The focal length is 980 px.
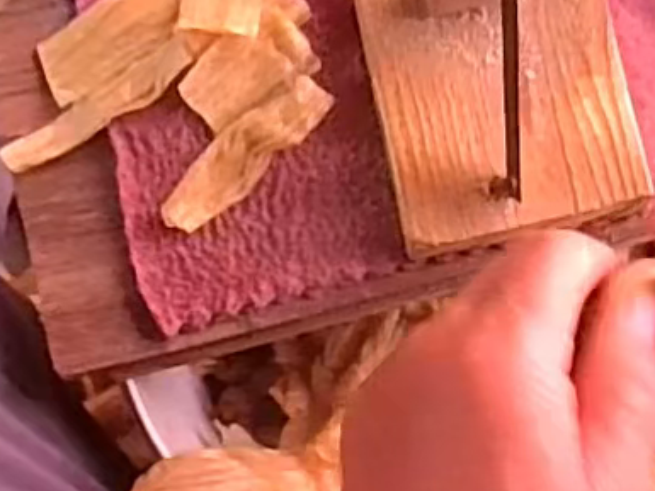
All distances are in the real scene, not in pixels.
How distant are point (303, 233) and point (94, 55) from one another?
0.102m

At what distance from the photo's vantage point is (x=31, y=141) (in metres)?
0.373

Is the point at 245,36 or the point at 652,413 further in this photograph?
the point at 245,36

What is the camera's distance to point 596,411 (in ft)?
0.755

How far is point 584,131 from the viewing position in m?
0.348

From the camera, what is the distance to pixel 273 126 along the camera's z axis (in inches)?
14.19

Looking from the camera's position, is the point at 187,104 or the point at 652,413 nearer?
the point at 652,413

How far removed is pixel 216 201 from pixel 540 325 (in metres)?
0.164

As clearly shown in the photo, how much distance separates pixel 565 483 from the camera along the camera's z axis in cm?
21.7

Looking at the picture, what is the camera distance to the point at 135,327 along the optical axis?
0.371 metres

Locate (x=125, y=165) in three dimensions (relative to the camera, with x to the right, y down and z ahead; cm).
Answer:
(-7.3, -2.9, 36.9)

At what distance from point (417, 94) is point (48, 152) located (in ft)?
0.448

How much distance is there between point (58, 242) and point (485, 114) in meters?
0.164

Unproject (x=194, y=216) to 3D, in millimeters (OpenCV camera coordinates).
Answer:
(-47, -10, 363)

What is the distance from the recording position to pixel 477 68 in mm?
354

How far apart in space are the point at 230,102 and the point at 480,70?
9.3 centimetres

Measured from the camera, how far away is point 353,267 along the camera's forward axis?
1.189 feet

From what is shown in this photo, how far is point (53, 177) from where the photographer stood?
378mm

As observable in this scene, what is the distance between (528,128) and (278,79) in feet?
0.309

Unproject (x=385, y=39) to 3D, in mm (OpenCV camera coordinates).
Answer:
(21, -75, 357)
